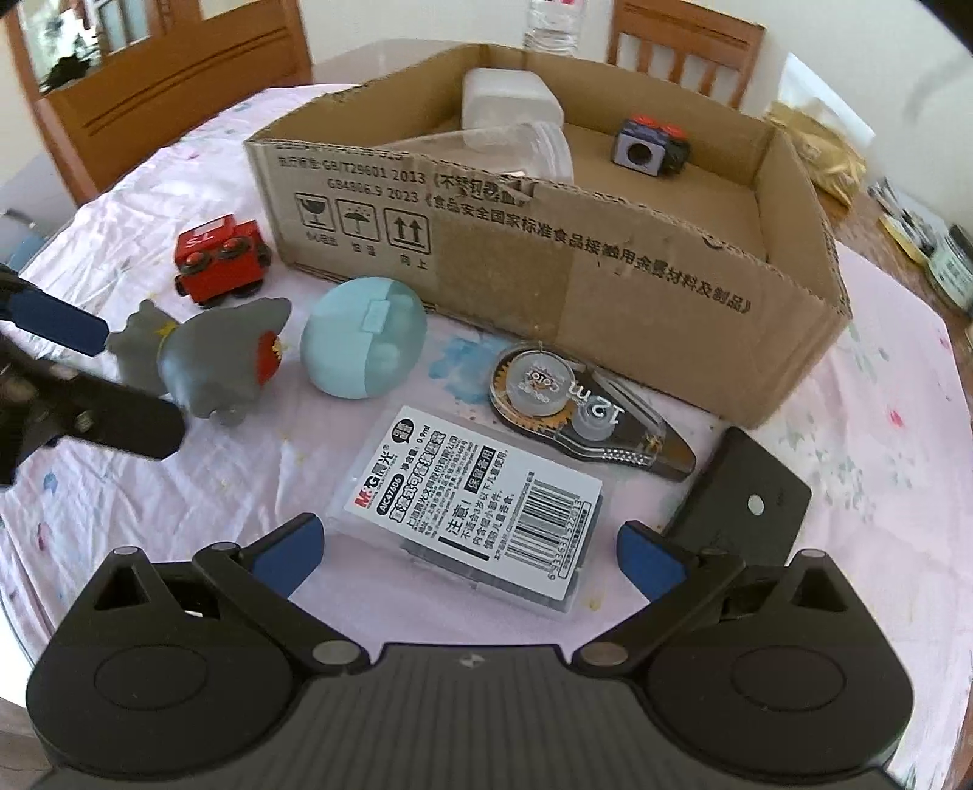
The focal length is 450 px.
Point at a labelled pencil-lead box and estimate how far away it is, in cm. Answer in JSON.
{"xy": [481, 510], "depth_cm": 14.4}
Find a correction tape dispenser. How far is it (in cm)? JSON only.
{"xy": [578, 407], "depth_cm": 16.5}
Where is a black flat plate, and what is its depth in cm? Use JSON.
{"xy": [748, 498], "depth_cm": 14.8}
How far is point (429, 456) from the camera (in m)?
0.15
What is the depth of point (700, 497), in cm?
14.9
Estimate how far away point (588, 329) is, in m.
0.17
